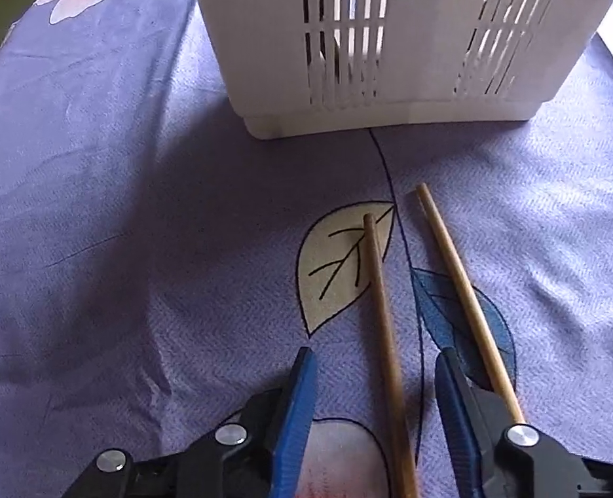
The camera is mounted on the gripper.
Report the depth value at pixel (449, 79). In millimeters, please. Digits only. 130
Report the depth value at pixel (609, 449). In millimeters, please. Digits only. 103
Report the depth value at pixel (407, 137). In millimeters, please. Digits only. 157
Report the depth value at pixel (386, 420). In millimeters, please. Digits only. 119
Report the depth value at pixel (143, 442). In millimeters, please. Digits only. 122
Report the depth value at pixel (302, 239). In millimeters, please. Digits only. 144
